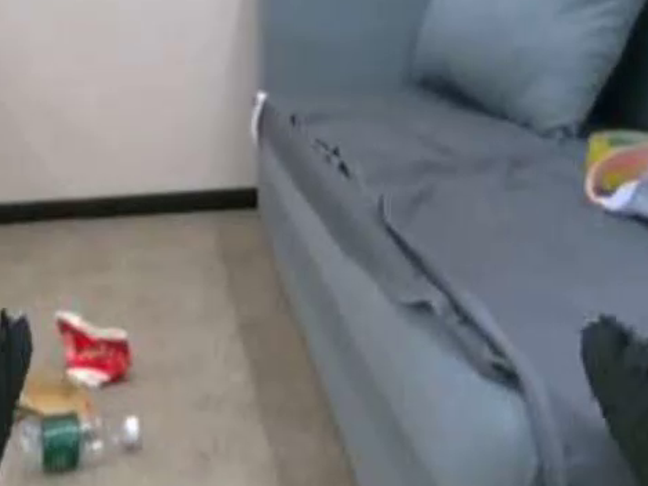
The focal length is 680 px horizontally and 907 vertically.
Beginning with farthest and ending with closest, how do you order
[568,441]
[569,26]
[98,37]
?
[98,37] → [569,26] → [568,441]

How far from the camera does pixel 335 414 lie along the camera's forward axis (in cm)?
106.0

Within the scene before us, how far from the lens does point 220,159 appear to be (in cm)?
194.1

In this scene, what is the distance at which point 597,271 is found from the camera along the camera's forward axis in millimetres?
730

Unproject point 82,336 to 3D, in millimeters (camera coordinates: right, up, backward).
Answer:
(-433, -124, -1159)

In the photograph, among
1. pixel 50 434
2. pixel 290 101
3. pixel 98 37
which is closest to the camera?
pixel 50 434

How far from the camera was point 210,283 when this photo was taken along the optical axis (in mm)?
1535

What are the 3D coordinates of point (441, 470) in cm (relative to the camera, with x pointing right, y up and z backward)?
(10.3, -15.2, -59.7)

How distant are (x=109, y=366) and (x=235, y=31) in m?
0.949

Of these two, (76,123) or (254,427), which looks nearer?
(254,427)

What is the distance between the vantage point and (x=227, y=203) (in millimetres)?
1971

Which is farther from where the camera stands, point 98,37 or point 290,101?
point 98,37

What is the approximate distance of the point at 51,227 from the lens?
5.902 feet

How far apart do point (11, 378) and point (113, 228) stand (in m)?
1.794

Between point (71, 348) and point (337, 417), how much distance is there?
0.510 m

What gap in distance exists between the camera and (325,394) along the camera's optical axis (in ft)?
3.676

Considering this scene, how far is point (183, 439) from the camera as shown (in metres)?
1.037

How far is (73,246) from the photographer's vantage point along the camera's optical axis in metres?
1.694

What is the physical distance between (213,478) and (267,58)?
1.010m

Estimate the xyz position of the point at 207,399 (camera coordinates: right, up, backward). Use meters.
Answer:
(-0.203, -0.204, -1.140)

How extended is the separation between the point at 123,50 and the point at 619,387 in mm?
1844

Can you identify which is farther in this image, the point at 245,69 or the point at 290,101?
the point at 245,69

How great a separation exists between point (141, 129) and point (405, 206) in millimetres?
1189
